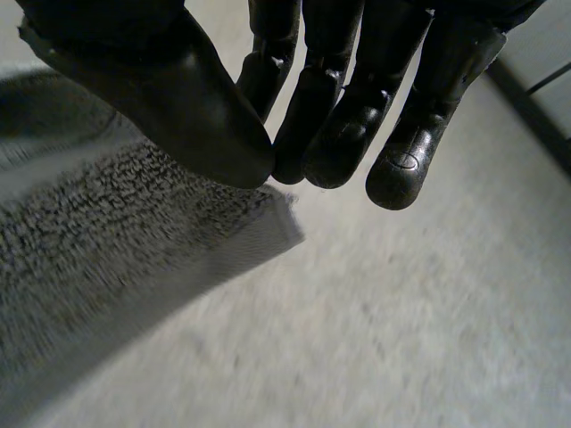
1. Not the pixel distance, the real one: how far is the spot at (103, 395) from the spot at (291, 334)? Answer in inches. Return JSON.
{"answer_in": 11.1}
2. I'd like the distance from the camera to the spot at (103, 395). Answer in inches. Return JSON.
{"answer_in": 17.9}
3. Estimate the camera's range to the spot at (177, 331). Answer in inches. Return JSON.
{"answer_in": 20.4}
4. Is it the spot at (293, 314) or the spot at (74, 301) that's farther from the camera? Return JSON.
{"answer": "spot at (293, 314)"}
5. How far away from the viewer does the spot at (65, 195) sit? Answer in inches. Return JSON.
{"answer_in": 20.6}
6. From where this photo was taken, how far away is the spot at (388, 415)? Answer in inches. Return JSON.
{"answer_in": 23.6}
